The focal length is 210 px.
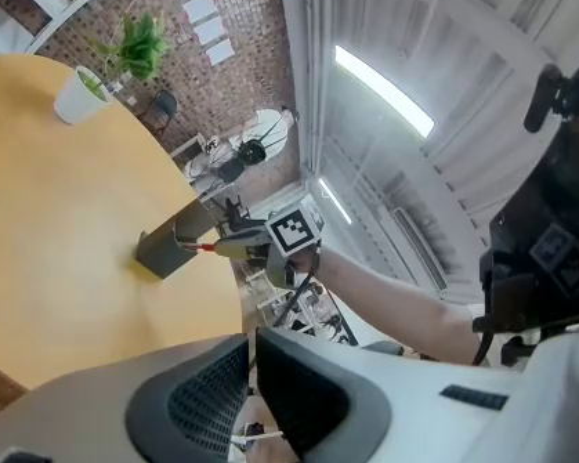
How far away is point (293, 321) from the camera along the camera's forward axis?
3.860 meters

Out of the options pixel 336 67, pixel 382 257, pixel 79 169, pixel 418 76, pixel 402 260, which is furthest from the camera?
pixel 382 257

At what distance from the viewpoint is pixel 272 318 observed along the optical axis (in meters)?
3.920

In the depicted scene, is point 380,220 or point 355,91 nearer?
point 355,91

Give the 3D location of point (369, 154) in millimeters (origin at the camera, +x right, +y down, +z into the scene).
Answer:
(1132, -1062, 2793)

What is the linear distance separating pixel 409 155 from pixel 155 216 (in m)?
2.569

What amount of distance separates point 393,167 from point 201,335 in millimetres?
3187

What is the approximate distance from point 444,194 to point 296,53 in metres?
2.433

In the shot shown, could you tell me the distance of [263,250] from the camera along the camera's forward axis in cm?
33.7

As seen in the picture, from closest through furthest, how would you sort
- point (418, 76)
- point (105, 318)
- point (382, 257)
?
point (105, 318)
point (418, 76)
point (382, 257)

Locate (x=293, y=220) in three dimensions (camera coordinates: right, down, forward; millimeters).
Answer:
(6, -16, 308)

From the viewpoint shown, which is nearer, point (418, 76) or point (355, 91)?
point (418, 76)

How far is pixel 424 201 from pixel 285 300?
3.091 meters

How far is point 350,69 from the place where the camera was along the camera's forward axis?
1.587 metres

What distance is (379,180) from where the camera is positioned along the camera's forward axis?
131.08 inches

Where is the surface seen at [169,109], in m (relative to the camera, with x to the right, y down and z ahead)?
(-1.191, -1.274, 1.734)

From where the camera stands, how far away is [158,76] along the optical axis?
5.037 feet

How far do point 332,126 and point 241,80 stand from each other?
1921mm

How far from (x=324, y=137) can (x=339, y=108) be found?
76.9 centimetres

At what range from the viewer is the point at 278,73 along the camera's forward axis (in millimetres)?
2421

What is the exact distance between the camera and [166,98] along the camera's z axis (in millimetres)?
1618

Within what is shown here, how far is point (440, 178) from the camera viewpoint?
2.087 meters

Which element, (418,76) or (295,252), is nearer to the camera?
(295,252)
